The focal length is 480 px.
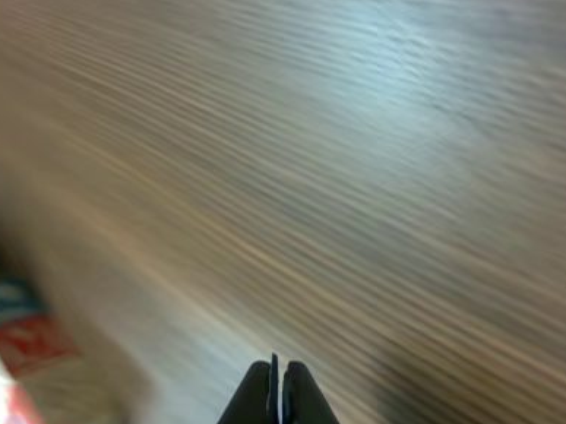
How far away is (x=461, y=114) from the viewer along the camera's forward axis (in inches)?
3.73

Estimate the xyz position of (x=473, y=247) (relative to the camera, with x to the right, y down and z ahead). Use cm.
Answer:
(3.8, 0.7, 9.6)

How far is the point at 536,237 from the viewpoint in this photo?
3.50 inches

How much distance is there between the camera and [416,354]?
0.11 metres

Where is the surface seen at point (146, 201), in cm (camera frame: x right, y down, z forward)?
(-4.5, -0.4, 15.5)

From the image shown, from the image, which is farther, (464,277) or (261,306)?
(261,306)

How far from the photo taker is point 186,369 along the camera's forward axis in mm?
152

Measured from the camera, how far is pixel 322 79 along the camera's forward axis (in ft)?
0.37

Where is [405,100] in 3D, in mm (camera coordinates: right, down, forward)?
(26, -24, 101)

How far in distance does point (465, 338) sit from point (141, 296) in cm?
10.8

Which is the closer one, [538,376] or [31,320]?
[538,376]

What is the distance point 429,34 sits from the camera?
97mm

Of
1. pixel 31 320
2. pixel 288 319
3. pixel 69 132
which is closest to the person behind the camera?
pixel 288 319

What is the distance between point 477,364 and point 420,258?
0.080ft

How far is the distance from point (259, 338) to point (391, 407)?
1.57 inches

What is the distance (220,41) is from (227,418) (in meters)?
0.10

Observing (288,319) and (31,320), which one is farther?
(31,320)

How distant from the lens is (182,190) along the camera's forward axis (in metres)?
0.14

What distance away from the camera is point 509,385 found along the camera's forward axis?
0.10 meters

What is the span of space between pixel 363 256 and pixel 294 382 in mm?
39

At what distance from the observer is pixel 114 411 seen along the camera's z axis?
178 millimetres

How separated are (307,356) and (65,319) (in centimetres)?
12.0

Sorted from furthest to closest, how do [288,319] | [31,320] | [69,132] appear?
1. [31,320]
2. [69,132]
3. [288,319]
